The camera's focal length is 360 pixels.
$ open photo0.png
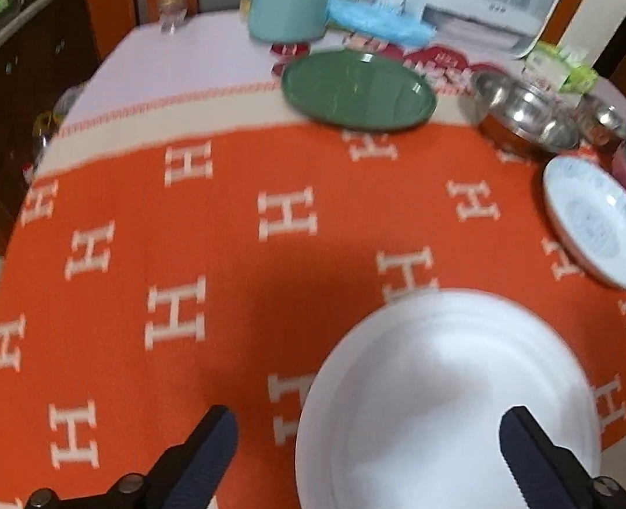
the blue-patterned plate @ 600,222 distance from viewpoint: 31.8 centimeters.
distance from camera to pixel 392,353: 22.3 centimeters.
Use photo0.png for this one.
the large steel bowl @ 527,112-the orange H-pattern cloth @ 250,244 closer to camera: The orange H-pattern cloth.
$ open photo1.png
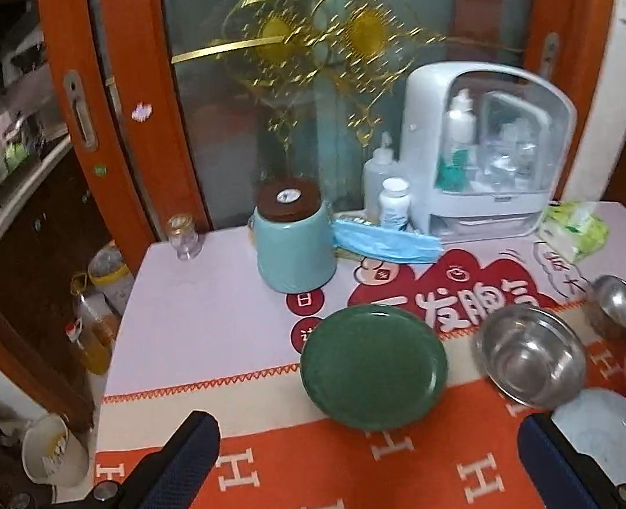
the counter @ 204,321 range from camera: 49.9 centimeters.
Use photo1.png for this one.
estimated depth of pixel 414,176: 53.5 centimeters.
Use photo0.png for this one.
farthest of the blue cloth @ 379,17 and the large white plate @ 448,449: The blue cloth.
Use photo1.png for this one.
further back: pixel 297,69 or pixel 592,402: Pixel 297,69.
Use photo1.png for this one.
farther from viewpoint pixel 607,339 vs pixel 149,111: Pixel 149,111.
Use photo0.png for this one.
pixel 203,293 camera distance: 25.1 centimeters.
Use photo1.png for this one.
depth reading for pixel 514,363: 39.2 centimeters.
